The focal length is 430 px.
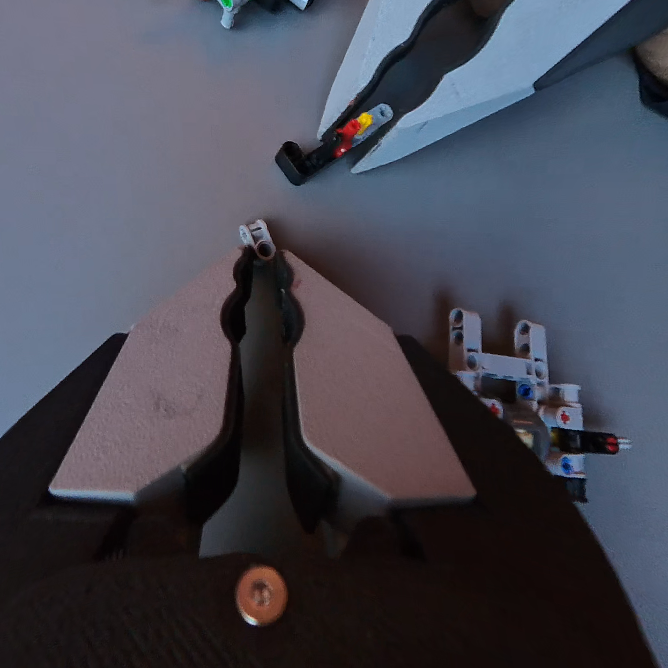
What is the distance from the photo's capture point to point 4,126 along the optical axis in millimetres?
116

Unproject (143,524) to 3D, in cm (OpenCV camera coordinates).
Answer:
(-2.7, 2.6, 5.9)

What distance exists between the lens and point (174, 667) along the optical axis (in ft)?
0.150

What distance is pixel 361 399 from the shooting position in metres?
0.083

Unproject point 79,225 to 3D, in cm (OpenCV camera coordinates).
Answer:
(-8.2, -3.5, 12.4)

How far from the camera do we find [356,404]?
0.082 metres

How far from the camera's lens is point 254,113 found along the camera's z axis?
0.515 feet

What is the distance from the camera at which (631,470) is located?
22.2cm

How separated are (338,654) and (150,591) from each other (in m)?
0.022

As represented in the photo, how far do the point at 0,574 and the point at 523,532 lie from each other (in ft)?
0.229

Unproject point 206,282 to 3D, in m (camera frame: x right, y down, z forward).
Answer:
(-0.034, -0.014, 0.107)

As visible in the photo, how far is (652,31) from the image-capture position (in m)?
0.138

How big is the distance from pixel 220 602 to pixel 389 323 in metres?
0.132

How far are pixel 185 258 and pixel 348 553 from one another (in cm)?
10.9

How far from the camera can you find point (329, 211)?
0.167 meters

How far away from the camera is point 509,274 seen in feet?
0.674
